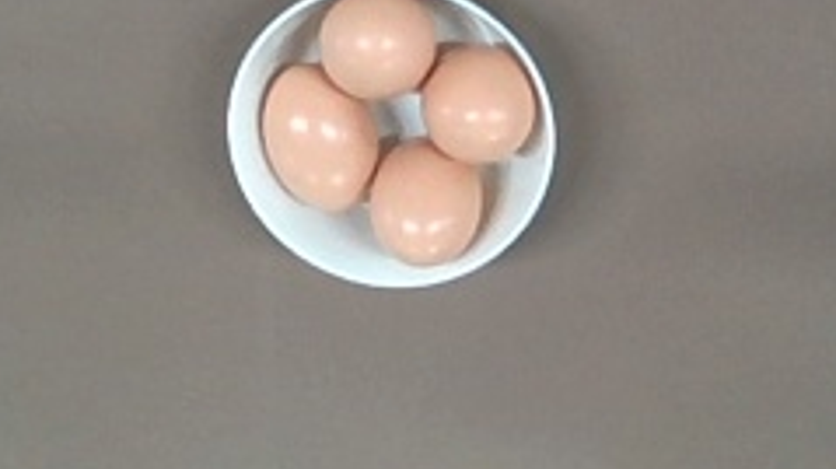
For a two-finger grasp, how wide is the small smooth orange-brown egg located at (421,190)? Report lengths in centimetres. approx. 4.1 centimetres
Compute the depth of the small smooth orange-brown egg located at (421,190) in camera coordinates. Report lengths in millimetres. approx. 494 millimetres
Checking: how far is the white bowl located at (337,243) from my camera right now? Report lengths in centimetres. approx. 51.7 centimetres
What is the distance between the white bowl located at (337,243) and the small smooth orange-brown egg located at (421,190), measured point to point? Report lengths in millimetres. approx. 46 millimetres
